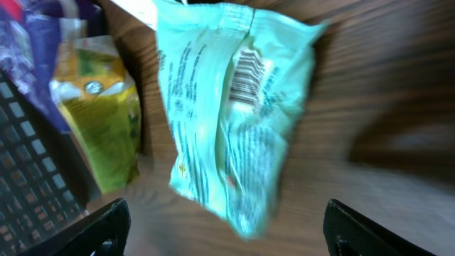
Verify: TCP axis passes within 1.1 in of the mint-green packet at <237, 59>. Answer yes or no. No
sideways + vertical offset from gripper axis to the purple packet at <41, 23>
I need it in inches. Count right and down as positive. [-5.0, -2.8]
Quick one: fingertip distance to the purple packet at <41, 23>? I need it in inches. 6.9
